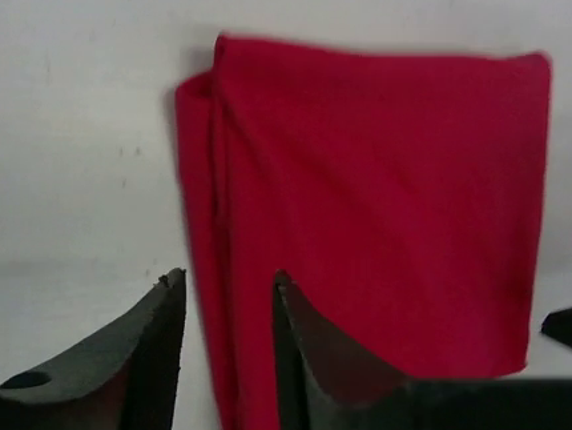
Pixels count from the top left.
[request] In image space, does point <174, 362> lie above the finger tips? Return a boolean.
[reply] False
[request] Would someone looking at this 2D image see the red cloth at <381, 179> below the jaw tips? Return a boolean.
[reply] False
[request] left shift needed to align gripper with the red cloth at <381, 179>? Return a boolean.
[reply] False
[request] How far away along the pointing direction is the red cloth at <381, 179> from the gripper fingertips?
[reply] 12.5 cm
